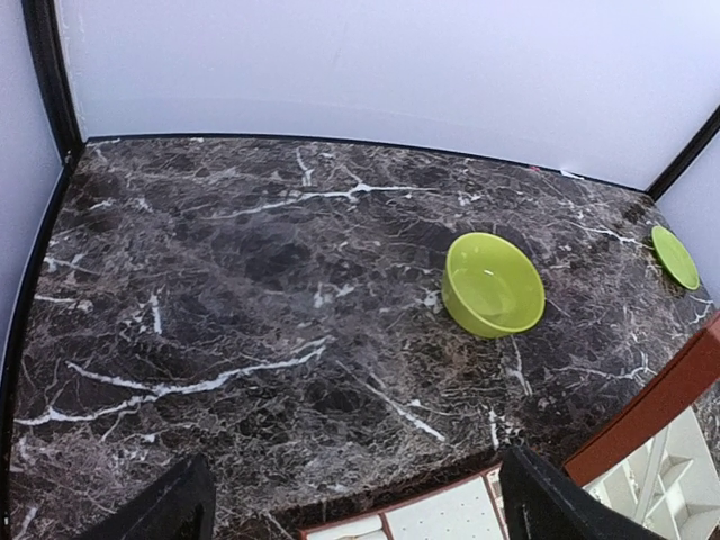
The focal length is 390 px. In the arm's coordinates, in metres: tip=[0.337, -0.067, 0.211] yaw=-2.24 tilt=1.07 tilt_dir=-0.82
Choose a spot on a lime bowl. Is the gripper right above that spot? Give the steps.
Lime bowl: at (493, 291)
Spot straight below the gripper: (287, 501)
Error right in the picture ≈ 0.204 m
Error up in the picture ≈ 0.205 m
Picture right, in the arm's axes = (cos(yaw), sin(yaw)) = (cos(-2.24), sin(-2.24)) = (-0.620, -0.784)
Picture up, in the arm's axes = (-sin(yaw), cos(yaw)) = (0.784, -0.620)
Move = error right × picture right + error up × picture up = 0.204 × (-0.620, -0.784) + 0.205 × (0.784, -0.620) = (0.034, -0.287) m
New position = tip + move = (0.337, -0.067) + (0.034, -0.287) = (0.371, -0.354) m
Distance to move = √(0.034² + (-0.287)²) = 0.289 m
Lined up (within 0.02 m)? 0.289 ≥ 0.02, so no
